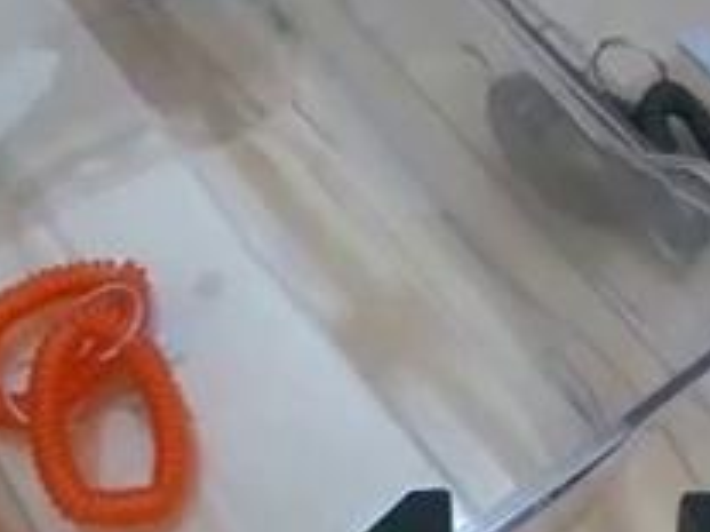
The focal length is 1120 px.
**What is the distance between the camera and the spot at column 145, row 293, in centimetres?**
32.8 centimetres

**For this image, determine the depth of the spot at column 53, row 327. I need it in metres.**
0.317 metres

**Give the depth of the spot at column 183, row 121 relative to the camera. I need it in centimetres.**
36.6 centimetres

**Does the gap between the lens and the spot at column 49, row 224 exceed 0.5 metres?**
no

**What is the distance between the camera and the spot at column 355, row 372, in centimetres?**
31.8 centimetres

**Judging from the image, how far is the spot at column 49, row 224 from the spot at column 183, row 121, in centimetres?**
5.4 centimetres

